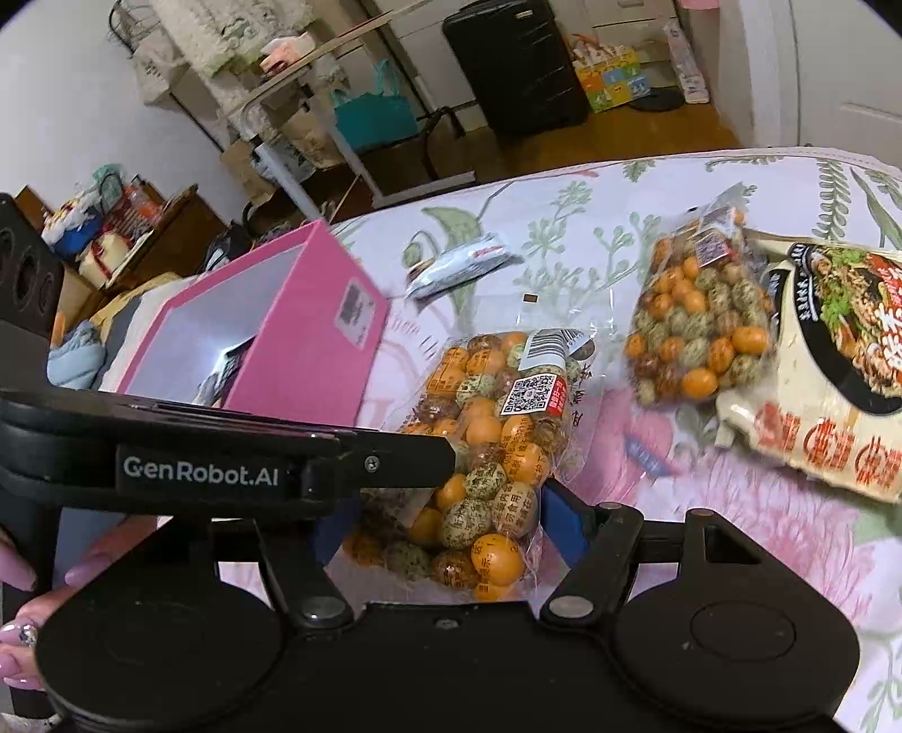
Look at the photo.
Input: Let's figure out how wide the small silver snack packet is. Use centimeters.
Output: 3.0
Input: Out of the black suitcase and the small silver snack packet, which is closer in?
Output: small silver snack packet
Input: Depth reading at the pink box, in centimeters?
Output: 27.4
